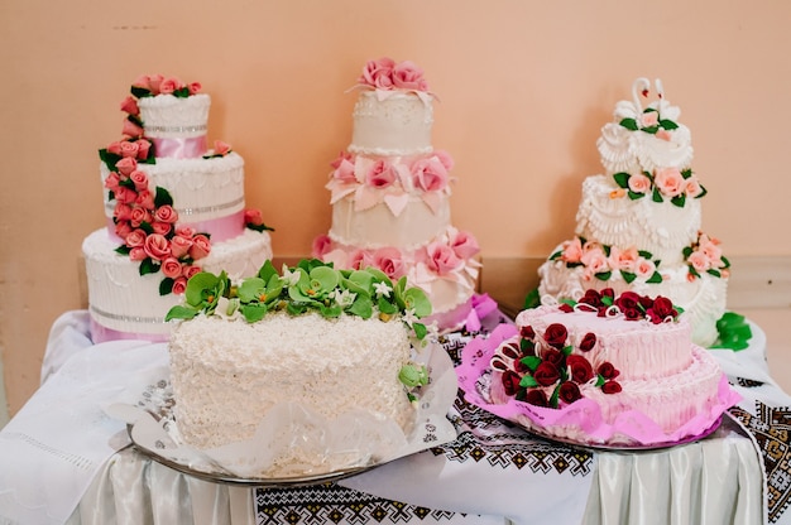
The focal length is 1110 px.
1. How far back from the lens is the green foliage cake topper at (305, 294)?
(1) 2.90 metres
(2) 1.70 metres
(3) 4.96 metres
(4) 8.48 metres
(2) 1.70 metres
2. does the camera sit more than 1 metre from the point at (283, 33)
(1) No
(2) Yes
(2) Yes
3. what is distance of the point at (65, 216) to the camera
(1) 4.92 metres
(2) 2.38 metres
(2) 2.38 metres
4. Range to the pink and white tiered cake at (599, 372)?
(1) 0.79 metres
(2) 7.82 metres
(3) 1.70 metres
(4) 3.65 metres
(3) 1.70 metres
